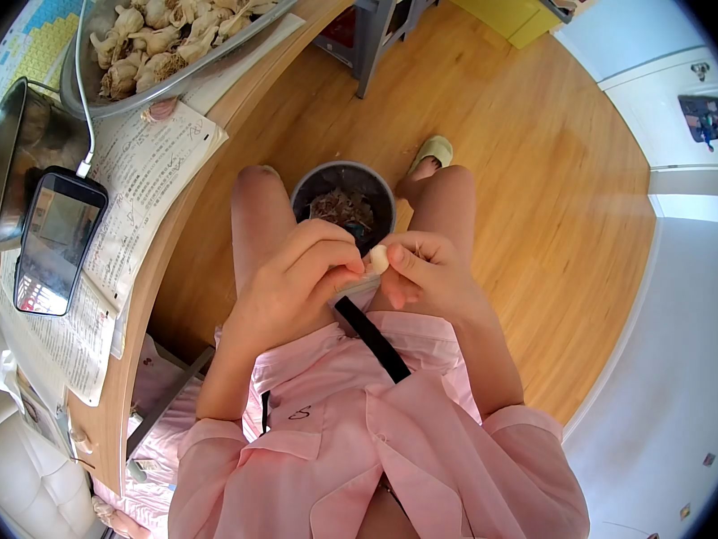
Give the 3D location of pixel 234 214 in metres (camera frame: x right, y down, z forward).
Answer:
(-0.212, -0.095, 0.434)

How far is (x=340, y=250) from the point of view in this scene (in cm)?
18.7

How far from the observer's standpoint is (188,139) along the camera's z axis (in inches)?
7.31

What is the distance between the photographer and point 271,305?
181 millimetres

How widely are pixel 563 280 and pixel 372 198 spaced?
1034mm

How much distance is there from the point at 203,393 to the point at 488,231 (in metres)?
1.077

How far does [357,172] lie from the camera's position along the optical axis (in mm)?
687

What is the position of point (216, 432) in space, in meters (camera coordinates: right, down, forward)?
(-0.173, 0.200, 0.263)

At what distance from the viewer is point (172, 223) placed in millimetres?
205

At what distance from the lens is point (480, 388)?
32.6 centimetres

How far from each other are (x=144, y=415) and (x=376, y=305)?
640mm

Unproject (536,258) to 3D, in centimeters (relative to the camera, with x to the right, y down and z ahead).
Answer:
(78.6, -5.1, 104.2)

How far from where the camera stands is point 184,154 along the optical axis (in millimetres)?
185

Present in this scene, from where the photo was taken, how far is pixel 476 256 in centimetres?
104.0

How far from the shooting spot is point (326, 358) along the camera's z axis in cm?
42.8
